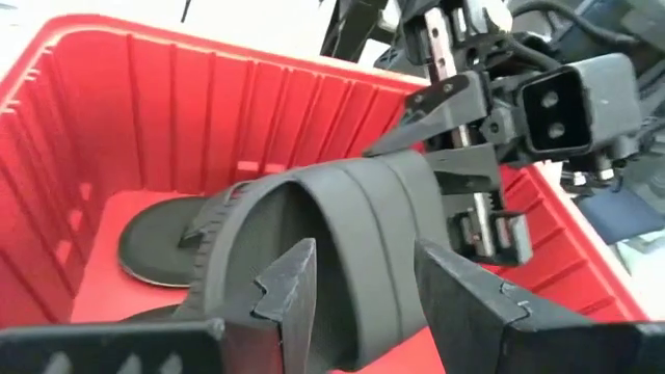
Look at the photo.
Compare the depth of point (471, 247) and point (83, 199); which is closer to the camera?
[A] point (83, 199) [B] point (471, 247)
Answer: B
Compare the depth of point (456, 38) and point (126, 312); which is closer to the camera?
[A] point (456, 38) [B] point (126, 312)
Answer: A
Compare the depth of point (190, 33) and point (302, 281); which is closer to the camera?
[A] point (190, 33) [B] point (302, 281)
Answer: B
